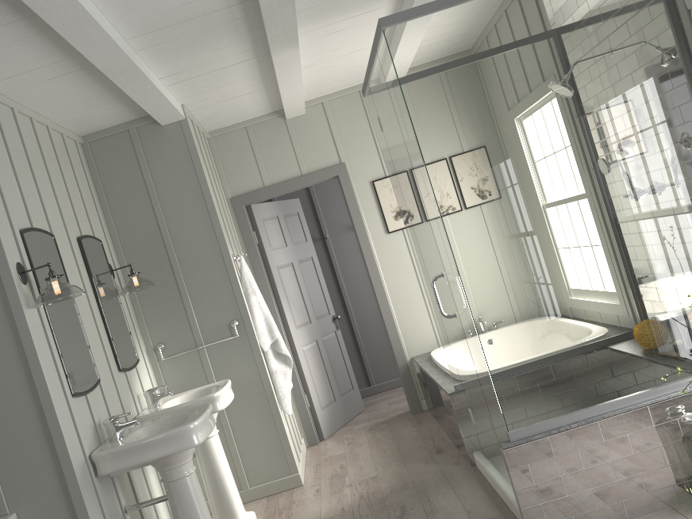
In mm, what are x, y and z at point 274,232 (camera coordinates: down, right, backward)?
(-232, -624, -6132)

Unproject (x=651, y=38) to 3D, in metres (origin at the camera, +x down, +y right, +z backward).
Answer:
(-0.94, 1.30, -3.09)

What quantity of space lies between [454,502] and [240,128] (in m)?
3.53

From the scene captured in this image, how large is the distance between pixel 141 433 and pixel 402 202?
1.92 m

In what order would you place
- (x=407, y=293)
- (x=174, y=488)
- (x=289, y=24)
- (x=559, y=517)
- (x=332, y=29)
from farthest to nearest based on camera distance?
(x=407, y=293) > (x=332, y=29) > (x=289, y=24) > (x=174, y=488) > (x=559, y=517)

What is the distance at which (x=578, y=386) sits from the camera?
10.1ft

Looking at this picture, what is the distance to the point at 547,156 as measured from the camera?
121 inches

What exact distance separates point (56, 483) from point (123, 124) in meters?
2.64

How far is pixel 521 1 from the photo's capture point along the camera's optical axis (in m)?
3.07

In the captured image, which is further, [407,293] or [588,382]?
[407,293]

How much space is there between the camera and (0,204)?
3188mm

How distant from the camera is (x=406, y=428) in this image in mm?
5524

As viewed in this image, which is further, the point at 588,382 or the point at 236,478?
the point at 236,478

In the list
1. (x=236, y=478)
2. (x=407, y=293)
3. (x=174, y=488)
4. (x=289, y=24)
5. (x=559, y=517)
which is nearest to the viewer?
(x=559, y=517)

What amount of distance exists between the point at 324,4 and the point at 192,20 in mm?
774

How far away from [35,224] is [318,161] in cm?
285

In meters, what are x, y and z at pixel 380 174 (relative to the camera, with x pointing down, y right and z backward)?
(-0.71, 0.29, -5.93)

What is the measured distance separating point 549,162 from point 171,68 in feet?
7.37

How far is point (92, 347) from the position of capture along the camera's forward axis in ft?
12.3

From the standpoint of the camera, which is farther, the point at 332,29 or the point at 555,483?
the point at 332,29

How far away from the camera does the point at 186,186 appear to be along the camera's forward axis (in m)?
4.85

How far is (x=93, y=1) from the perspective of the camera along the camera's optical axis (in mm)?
2940

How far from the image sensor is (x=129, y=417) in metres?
3.99
